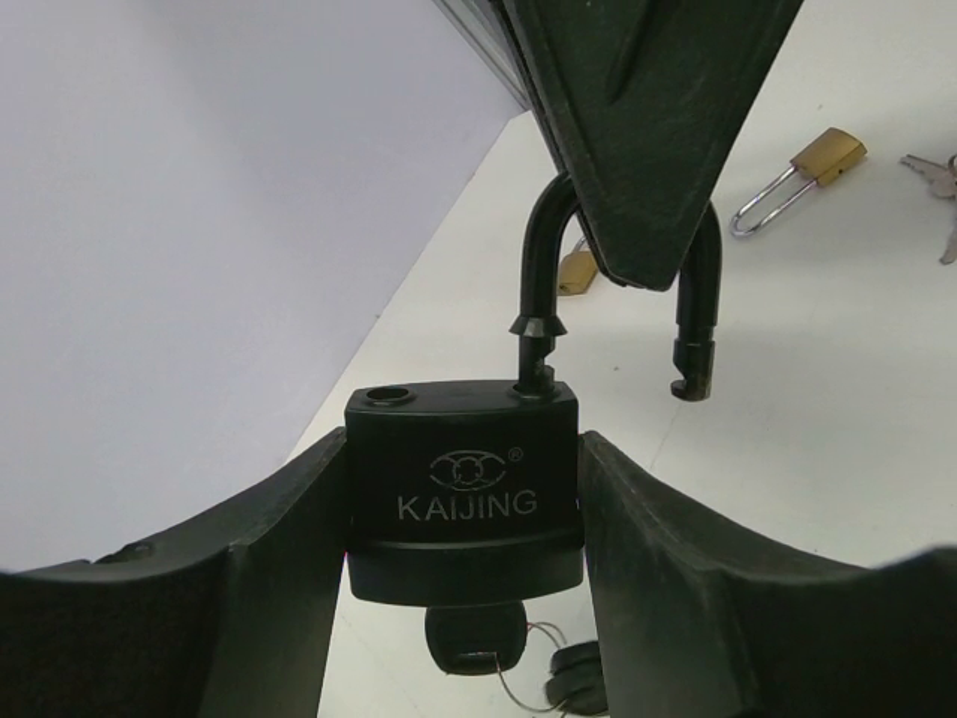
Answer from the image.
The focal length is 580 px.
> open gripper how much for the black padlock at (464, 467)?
Around 5.0 cm.
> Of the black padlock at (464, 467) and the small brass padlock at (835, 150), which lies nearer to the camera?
The black padlock.
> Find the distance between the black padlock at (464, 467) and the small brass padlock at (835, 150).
Around 29.6 cm.
